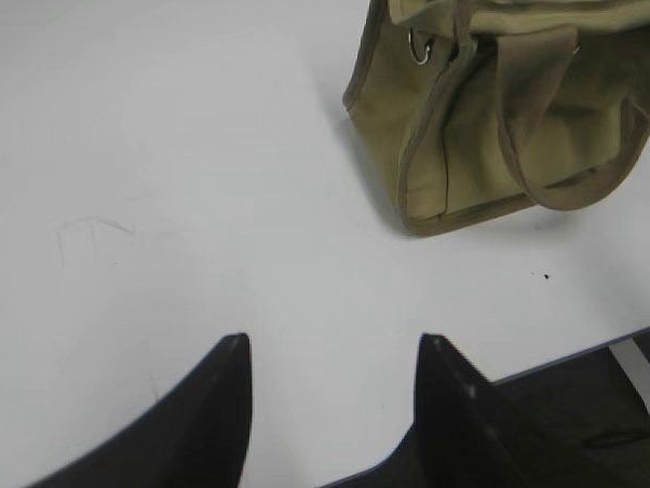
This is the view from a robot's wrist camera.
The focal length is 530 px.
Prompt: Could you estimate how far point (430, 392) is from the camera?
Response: 10.6 centimeters.

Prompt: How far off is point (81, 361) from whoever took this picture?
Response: 20.7 centimeters.

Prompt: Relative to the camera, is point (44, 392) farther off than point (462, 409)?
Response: Yes.

